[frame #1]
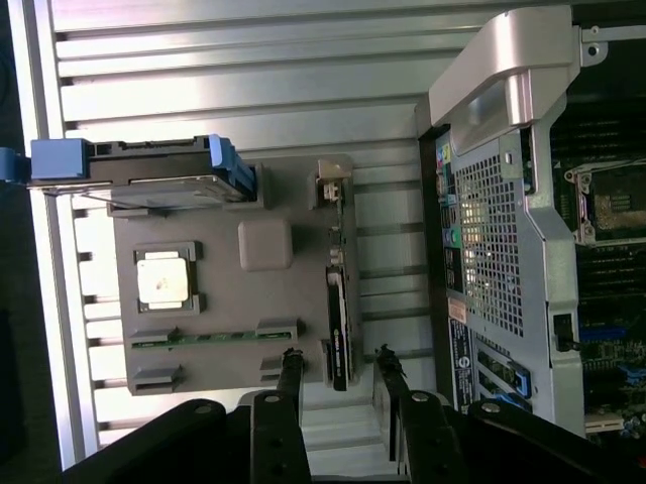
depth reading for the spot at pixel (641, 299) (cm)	35.9
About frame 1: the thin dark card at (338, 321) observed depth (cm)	28.9
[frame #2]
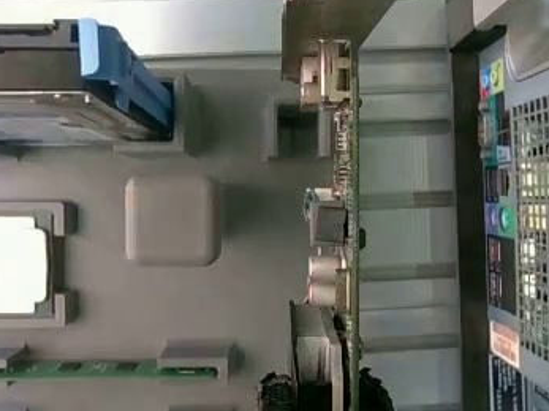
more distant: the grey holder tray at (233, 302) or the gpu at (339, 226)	grey holder tray
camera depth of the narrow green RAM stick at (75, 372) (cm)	31.7
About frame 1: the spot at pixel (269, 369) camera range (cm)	34.2
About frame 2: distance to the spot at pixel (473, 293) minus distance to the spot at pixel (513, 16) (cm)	5.5
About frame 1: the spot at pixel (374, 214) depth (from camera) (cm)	36.9
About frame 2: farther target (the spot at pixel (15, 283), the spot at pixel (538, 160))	spot at pixel (15, 283)
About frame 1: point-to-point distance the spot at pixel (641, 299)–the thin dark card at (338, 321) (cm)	28.8
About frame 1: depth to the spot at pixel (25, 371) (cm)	125.6
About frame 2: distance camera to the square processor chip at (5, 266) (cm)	31.8
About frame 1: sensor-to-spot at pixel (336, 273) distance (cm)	29.1
